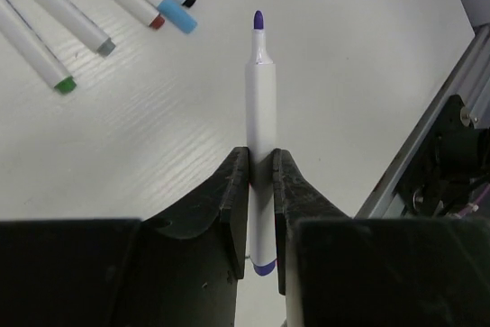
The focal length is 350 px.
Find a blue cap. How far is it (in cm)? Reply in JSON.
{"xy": [169, 7], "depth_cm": 26.3}
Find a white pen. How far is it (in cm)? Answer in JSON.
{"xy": [259, 72], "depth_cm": 13.3}
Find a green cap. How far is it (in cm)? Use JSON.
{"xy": [68, 84], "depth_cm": 22.2}
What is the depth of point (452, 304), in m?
0.029
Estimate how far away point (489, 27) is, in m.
0.615
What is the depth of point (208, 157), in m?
0.278
